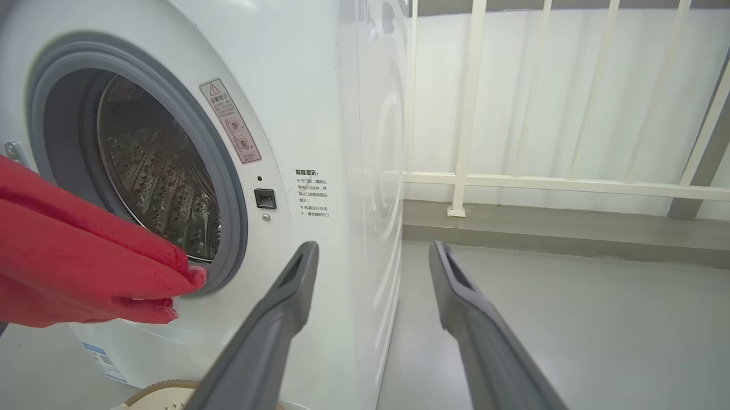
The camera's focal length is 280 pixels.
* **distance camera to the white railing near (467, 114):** 941 millimetres
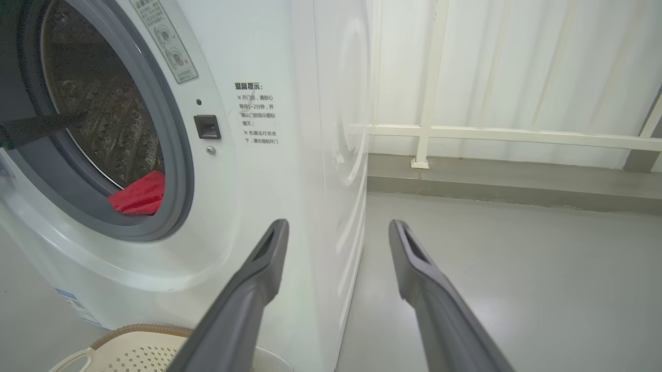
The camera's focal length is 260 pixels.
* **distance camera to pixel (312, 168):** 217 millimetres
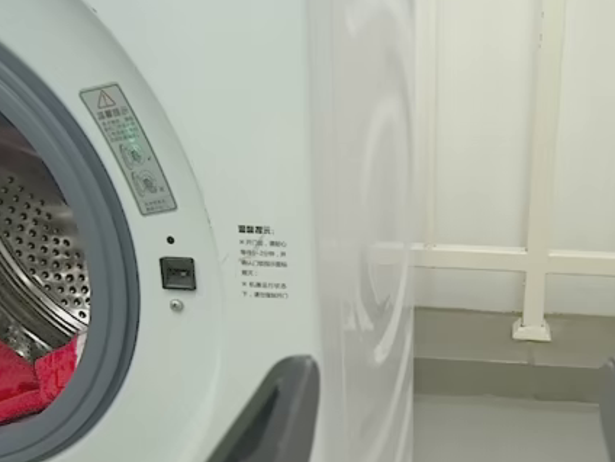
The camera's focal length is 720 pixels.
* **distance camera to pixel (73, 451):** 531 millimetres
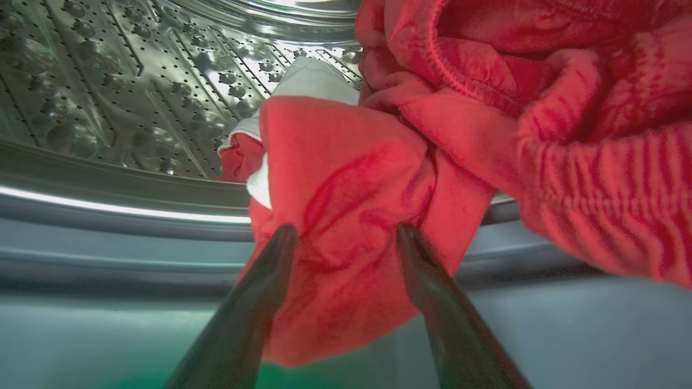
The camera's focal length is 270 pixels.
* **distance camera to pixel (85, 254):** 106 millimetres
